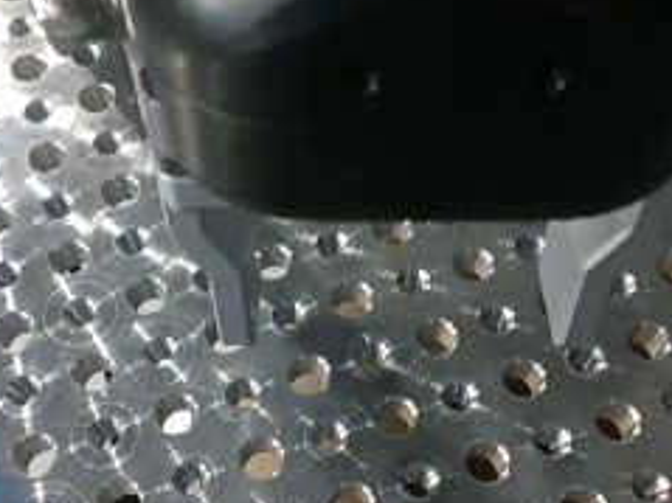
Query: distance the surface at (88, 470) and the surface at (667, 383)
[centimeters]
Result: 12
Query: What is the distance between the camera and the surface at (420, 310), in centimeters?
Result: 19
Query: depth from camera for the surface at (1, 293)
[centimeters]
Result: 19
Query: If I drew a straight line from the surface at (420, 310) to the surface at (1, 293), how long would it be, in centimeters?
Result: 9
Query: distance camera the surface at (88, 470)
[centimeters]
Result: 17
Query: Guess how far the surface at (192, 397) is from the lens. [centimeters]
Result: 18
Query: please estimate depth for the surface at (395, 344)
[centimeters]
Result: 18
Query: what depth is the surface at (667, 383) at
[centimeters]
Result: 18
